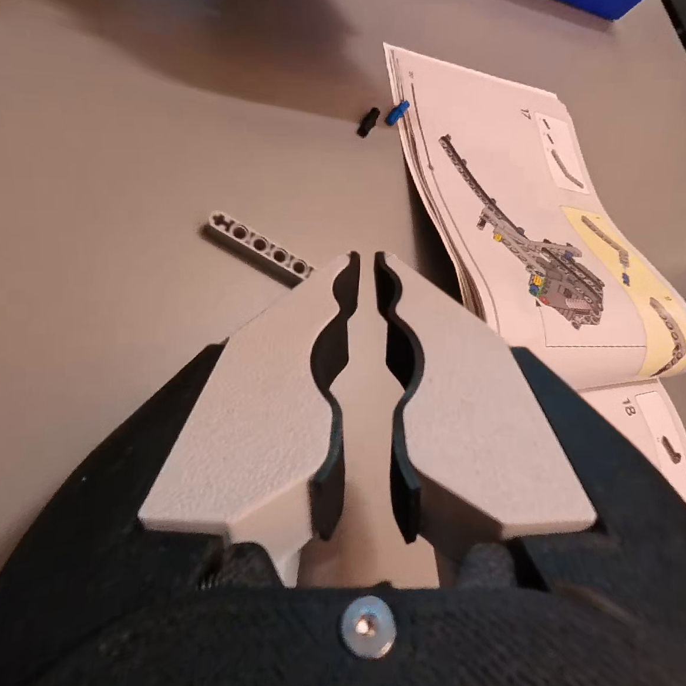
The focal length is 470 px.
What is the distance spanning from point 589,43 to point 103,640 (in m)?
0.419

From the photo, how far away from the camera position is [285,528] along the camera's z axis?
0.073 meters

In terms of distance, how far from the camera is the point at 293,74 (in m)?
0.204

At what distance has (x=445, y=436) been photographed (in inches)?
3.02

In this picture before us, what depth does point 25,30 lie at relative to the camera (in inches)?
6.41

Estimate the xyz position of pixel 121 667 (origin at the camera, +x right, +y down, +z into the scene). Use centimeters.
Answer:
(-2.1, 3.1, 5.1)

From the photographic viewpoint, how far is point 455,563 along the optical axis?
77mm

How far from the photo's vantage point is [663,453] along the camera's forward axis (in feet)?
0.723

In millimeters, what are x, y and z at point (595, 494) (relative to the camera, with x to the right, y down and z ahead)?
(36, 21, 68)

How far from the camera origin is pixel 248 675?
0.165ft

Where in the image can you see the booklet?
(530, 222)

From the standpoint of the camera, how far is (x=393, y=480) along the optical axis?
0.083 meters
